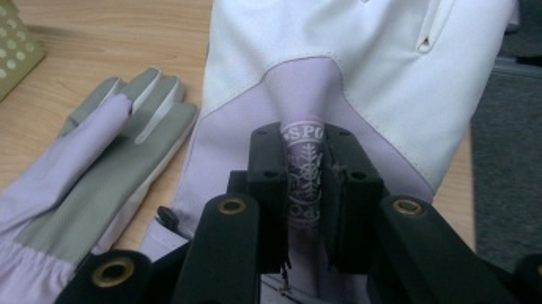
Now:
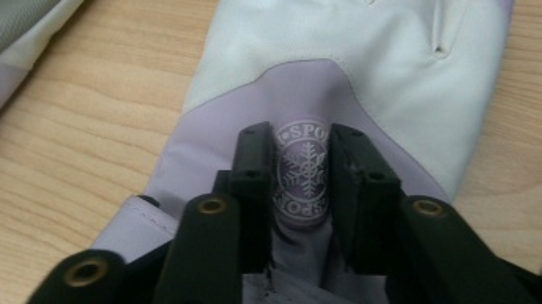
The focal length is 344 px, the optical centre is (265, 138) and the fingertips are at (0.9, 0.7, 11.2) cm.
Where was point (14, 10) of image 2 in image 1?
[138, 168]
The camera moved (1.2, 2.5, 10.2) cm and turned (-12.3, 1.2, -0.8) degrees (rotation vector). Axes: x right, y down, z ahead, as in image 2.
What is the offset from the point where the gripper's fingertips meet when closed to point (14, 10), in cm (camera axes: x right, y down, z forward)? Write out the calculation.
In image 1: (138, 168)
Lens distortion: small
Corrected for the turn = (138, 168) rotated by (12.3, -1.2, 0.8) degrees = (129, 92)
Disparity in x = 129 - 14 = 115 px
Pixels from centre = 129 - 265 = -136 px
Depth = (focal length * move right - pixels from centre * move ahead) / disparity = (344 * 1.2 - (-136) * 10.2) / 115 = (412.8 - (-1387.2)) / 115 = 1800 / 115 = 15.7 cm
Right of the camera: about -11.6 cm
Down from the camera: about -5.9 cm
From the fingertips = (right, down, depth) - fingertips = (-11.6, -5.9, 15.7) - (0.9, 0.7, 11.2) = (-12.5, -6.6, 4.5) cm
Between the fingers? no
